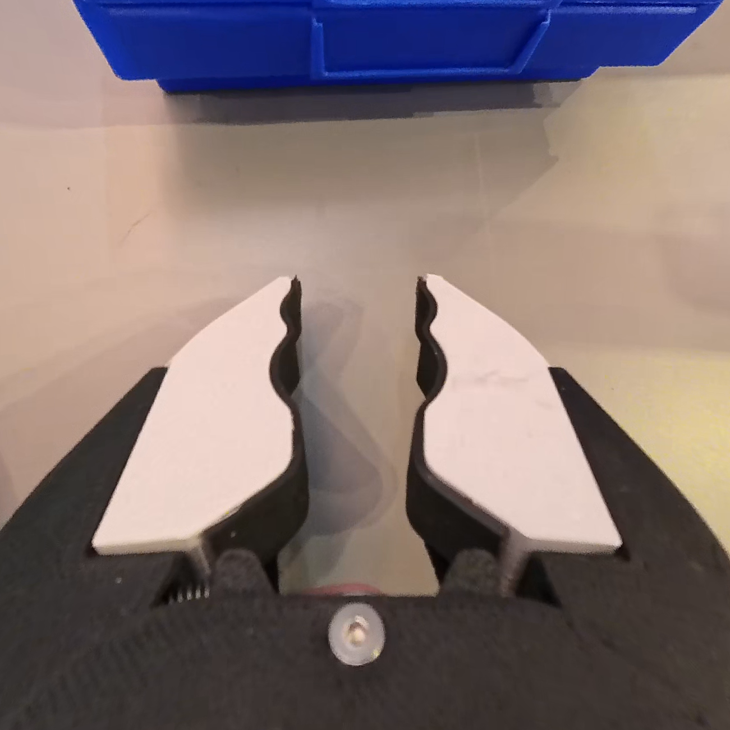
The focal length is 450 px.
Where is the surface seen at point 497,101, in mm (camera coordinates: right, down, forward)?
(58, -116, 188)

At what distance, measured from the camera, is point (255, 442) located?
0.08 metres

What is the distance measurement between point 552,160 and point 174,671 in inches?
8.14

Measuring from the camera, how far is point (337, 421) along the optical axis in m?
0.15

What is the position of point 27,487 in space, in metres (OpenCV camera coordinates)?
(-0.099, 0.035, 0.136)

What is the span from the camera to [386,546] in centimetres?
14.8

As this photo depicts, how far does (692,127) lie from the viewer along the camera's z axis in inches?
7.90

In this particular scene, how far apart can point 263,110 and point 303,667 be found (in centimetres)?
18.2

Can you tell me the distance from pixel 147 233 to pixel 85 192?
2.7 cm

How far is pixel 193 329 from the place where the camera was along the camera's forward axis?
0.496ft

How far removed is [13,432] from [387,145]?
16.3cm

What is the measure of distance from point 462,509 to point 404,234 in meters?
0.12

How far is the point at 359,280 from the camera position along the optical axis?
0.16 metres

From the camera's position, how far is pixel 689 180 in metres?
0.20

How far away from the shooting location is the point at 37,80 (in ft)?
0.52

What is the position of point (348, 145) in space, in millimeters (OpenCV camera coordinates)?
(-7, -89, 173)

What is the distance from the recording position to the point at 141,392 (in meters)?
0.09

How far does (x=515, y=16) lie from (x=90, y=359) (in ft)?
0.58
